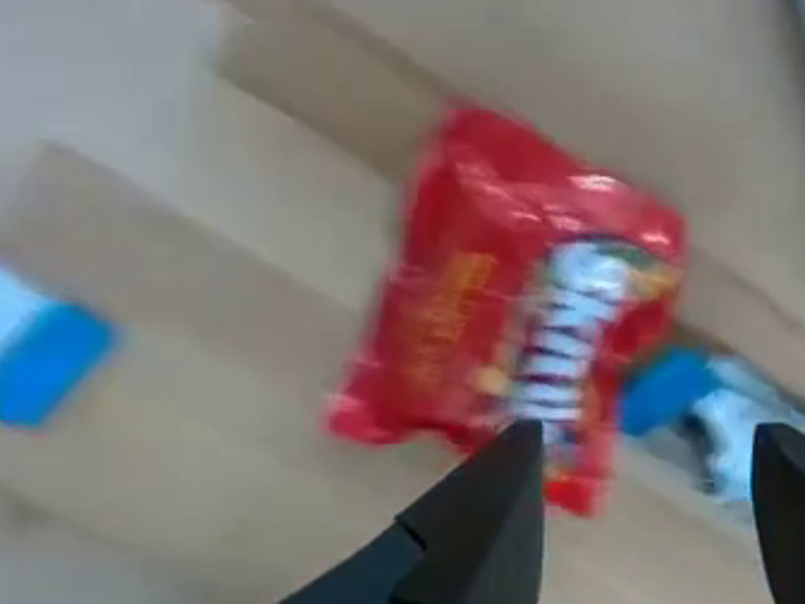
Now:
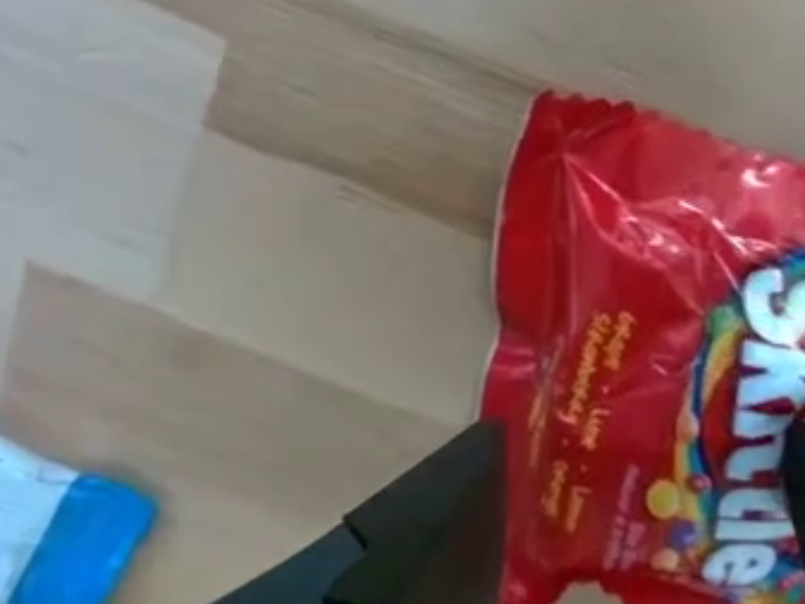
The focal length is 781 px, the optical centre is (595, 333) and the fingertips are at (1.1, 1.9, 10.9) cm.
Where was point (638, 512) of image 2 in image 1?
[475, 387]
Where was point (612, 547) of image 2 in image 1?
[453, 408]
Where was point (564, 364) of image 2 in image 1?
[439, 281]
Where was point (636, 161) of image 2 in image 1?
[511, 158]
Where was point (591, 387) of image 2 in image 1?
[456, 301]
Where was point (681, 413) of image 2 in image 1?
[511, 326]
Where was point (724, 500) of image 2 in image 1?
[532, 388]
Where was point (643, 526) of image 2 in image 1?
[475, 397]
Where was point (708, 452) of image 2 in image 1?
[527, 355]
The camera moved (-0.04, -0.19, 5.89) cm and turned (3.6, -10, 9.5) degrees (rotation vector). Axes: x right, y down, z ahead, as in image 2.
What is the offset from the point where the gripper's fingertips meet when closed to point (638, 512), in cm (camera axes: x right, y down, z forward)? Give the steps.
In image 1: (475, 387)
Lens distortion: small
Without the rotation = (475, 387) rotated by (-3.6, 10, -9.5) degrees = (626, 443)
Shift in y = 443 - 512 = -69 px
Pixels from centre = 443 - 333 = 110 px
Depth = (focal length * move down - pixels from centre * move ahead) / shift = (781 * (-0.19) - 110 * 5.89) / (-69) = (-148.39 - 647.9) / (-69) = -796.29 / (-69) = 11.5 cm
Right of the camera = (x - centre x) * depth / focal length = (638 - 595) * 11.5 / 781 = 0.6 cm
Down from the camera = (y - centre y) * depth / focal length = (512 - 333) * 11.5 / 781 = 2.6 cm
Offset = (right, down, depth) - fingertips = (0.6, 2.6, 11.5) - (1.1, 1.9, 10.9) = (-0.5, 0.7, 0.6) cm
Between the fingers? yes
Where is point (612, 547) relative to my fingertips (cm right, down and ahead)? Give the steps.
In image 1: (453, 408)
Lens distortion: small
Without the rotation = (453, 408) rotated by (-3.6, 10, -9.5) degrees = (608, 467)
Shift in y = 467 - 547 = -80 px
Pixels from centre = 467 - 333 = 134 px
Depth = (focal length * move down - pixels from centre * move ahead) / shift = (781 * (-0.19) - 134 * 5.89) / (-80) = (-148.39 - 789.26) / (-80) = -937.65 / (-80) = 11.7 cm
Right of the camera = (x - centre x) * depth / focal length = (612 - 595) * 11.7 / 781 = 0.3 cm
Down from the camera = (y - centre y) * depth / focal length = (547 - 333) * 11.7 / 781 = 3.2 cm
Offset = (right, down, depth) - fingertips = (0.3, 3.2, 11.7) - (1.1, 1.9, 10.9) = (-0.8, 1.3, 0.8) cm
Between the fingers? maybe
